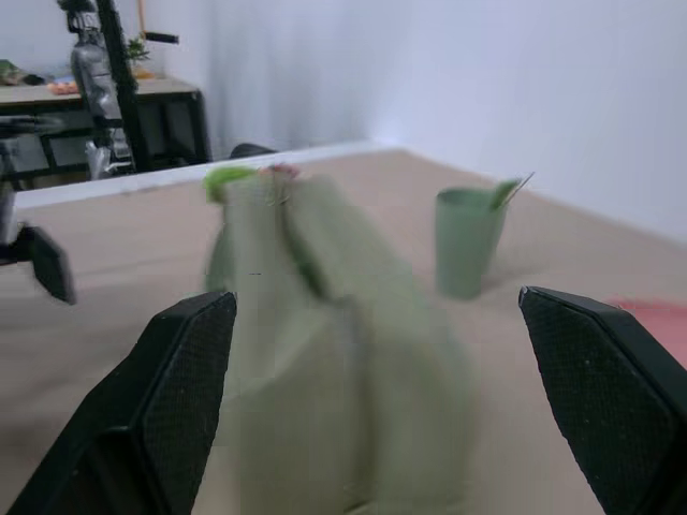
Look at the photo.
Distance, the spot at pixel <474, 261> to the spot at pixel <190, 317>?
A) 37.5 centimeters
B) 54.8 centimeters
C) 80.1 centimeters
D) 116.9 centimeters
A) 37.5 centimeters
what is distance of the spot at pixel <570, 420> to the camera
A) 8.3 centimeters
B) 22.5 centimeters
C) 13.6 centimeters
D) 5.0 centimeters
A) 8.3 centimeters
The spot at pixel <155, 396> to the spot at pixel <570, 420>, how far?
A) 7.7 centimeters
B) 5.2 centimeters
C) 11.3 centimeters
A) 7.7 centimeters
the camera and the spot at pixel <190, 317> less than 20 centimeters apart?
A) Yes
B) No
A) Yes
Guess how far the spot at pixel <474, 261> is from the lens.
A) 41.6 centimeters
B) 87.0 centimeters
A) 41.6 centimeters
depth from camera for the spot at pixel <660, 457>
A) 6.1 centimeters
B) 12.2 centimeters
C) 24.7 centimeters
A) 6.1 centimeters
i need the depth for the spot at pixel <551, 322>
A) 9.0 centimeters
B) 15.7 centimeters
A) 9.0 centimeters
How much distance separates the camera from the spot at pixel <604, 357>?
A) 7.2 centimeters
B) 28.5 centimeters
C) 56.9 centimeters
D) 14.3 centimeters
A) 7.2 centimeters
